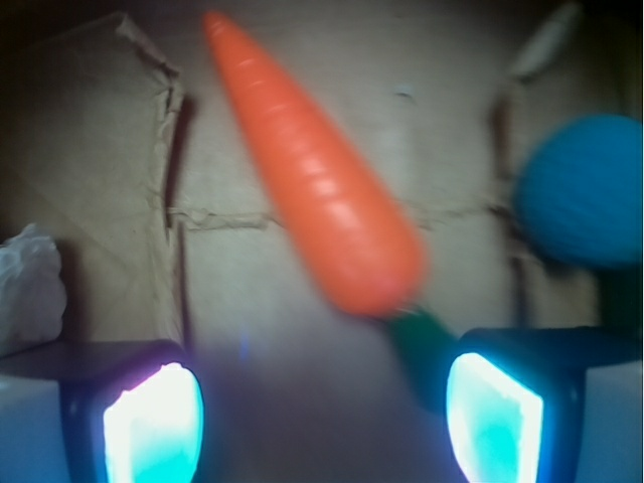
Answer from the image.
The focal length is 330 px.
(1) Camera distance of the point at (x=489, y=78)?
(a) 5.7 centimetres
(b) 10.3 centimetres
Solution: b
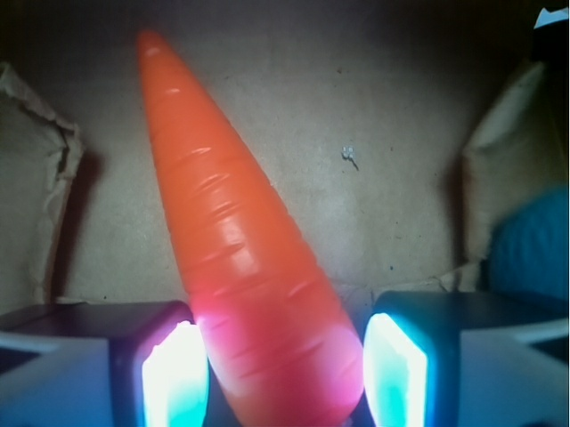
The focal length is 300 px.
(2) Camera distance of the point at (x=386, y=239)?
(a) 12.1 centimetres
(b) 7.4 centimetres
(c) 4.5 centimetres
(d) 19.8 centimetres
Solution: b
